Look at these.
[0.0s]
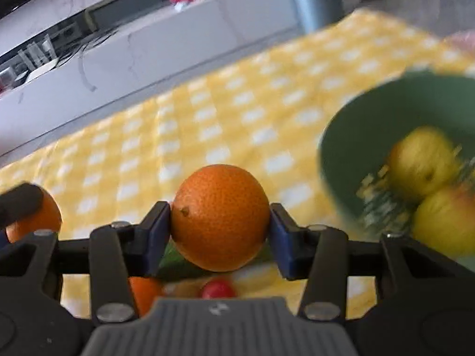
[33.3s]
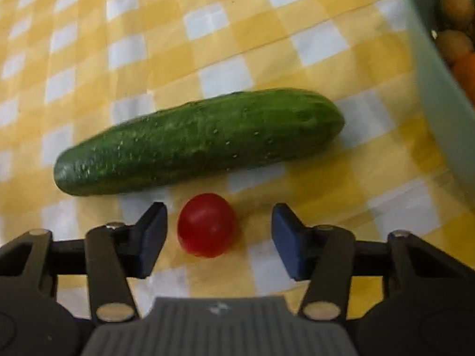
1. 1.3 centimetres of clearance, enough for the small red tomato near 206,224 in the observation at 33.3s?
No
